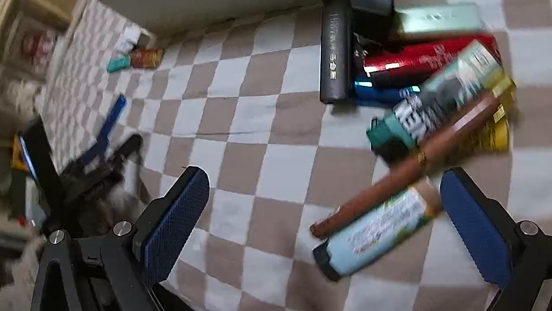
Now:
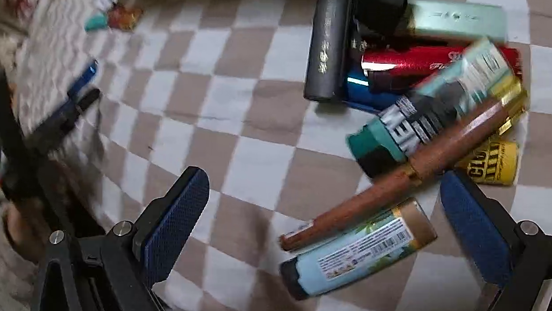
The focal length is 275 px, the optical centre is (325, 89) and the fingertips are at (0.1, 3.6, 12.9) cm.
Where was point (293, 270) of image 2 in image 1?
[325, 252]
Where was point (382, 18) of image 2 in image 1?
[376, 28]
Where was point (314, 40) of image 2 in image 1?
[323, 54]
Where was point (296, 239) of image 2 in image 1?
[325, 225]
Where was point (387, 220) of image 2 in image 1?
[403, 196]
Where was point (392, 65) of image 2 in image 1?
[389, 65]
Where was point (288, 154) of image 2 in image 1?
[311, 153]
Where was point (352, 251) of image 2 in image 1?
[375, 226]
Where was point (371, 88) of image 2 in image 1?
[375, 86]
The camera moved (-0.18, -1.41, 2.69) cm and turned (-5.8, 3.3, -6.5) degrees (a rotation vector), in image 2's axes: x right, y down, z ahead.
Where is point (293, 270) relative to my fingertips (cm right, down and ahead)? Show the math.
Match in image 1: (325, 252)
Lens distortion: too large to triangulate
Estimated depth ≈ 11.5 cm
Right of the camera ≈ -1.6 cm
Down from the camera ≈ 9.0 cm
From the fingertips = (right, down, depth) - fingertips = (-1.6, 9.0, 11.5) - (0.1, 3.6, 12.9) = (-1.7, 5.4, -1.4) cm
If I closed now, would that point be between the fingertips? no
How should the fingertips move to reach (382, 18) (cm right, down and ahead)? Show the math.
Match in image 1: (376, 28)
Lens distortion: too large to triangulate
Estimated depth ≈ 12.3 cm
Right of the camera ≈ 2.7 cm
Down from the camera ≈ -3.3 cm
From the fingertips = (right, down, depth) - fingertips = (2.7, -3.3, 12.3) - (0.1, 3.6, 12.9) = (2.6, -6.9, -0.6) cm
If I closed now, would that point be between the fingertips? no
